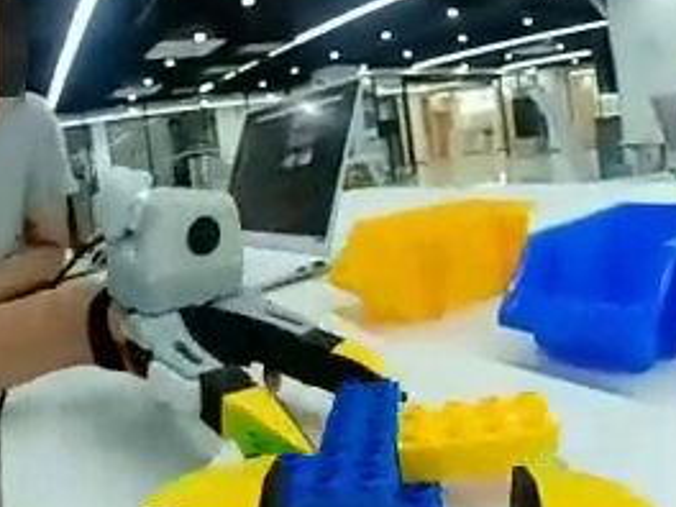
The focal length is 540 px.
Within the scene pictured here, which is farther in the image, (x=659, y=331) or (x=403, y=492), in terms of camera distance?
(x=659, y=331)

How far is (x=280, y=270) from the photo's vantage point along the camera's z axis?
2.205 ft

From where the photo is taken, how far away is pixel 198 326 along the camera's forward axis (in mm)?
310

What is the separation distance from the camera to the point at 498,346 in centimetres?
37.2

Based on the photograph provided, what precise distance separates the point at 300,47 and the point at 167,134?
1.61m

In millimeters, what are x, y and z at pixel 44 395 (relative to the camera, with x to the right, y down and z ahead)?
(-244, 120, 389)

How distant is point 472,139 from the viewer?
186.32 inches

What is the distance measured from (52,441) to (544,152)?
4884 mm

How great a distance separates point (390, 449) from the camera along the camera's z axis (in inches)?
7.57

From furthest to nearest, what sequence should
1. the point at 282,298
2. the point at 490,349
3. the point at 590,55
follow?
the point at 590,55
the point at 282,298
the point at 490,349

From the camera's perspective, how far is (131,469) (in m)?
0.28

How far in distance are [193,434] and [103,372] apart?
0.17 metres

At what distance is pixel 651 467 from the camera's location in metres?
0.20

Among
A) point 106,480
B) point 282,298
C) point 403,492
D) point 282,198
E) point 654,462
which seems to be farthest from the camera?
point 282,198

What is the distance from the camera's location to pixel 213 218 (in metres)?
0.29

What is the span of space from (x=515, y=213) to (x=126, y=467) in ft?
1.26

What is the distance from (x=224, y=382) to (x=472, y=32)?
516.2 centimetres

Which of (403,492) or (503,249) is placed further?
(503,249)

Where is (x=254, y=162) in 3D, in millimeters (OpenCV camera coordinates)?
(-140, -150, 883)

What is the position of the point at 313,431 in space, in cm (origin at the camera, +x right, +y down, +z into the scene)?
(-1.5, 10.3, 30.1)

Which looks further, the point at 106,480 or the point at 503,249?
the point at 503,249

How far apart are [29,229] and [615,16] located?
206.87 inches

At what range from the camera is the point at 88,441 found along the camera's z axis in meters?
0.31
